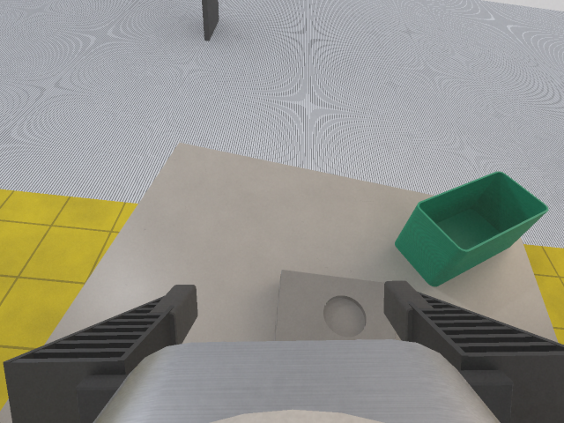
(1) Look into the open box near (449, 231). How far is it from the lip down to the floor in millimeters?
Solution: Approx. 59 mm
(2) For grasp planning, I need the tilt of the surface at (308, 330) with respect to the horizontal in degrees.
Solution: Approx. 0°
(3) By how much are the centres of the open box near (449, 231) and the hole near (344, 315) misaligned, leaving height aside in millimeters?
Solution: Approx. 169 mm
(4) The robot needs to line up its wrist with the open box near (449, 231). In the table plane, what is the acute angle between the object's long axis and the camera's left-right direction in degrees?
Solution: Approx. 28°
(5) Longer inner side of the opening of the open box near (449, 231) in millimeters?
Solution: Approx. 124 mm
